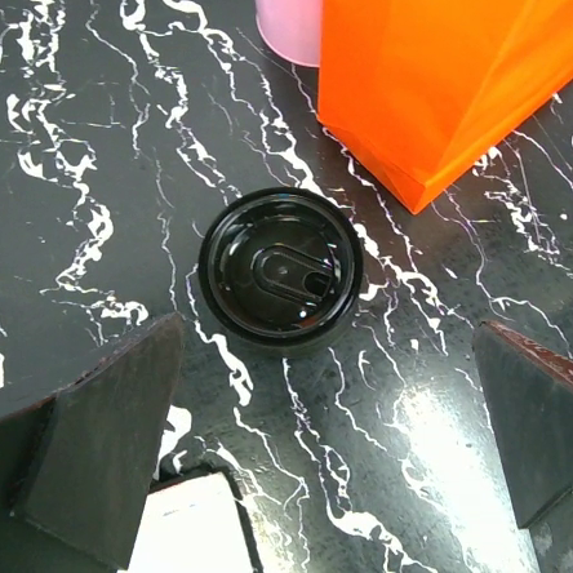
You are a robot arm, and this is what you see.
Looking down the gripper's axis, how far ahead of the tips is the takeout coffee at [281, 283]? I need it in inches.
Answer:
3.8 inches
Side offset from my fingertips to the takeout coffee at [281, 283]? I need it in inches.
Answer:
1.2 inches left
